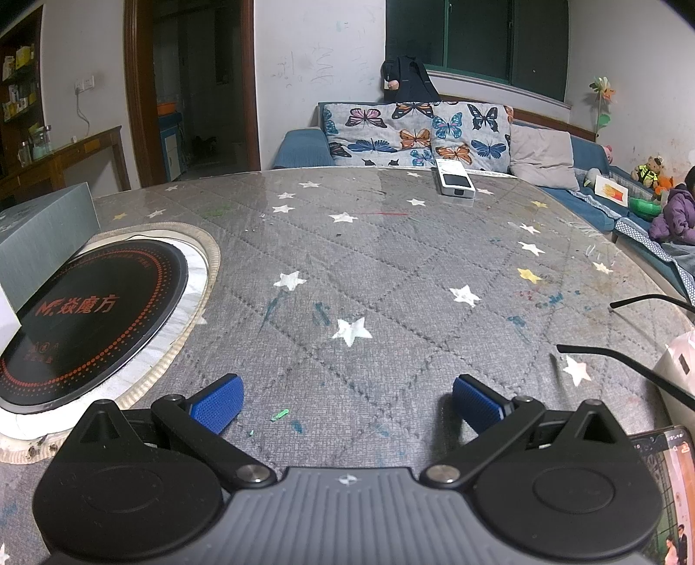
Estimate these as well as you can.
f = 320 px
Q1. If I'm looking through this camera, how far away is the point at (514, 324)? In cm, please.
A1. 19.6

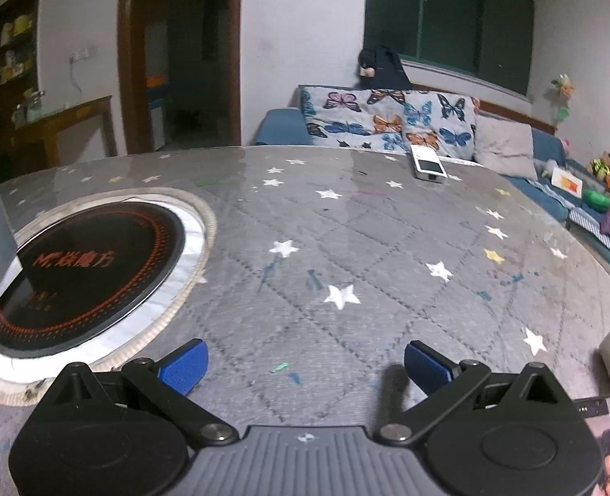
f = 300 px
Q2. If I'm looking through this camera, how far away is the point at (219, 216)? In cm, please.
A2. 28.6

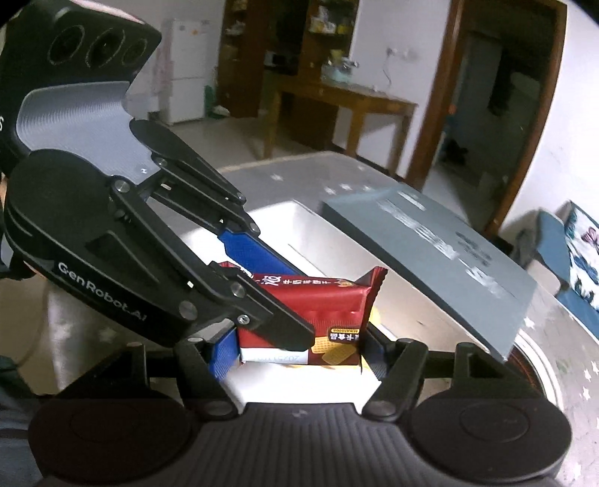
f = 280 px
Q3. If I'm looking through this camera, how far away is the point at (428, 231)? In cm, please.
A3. 33.2

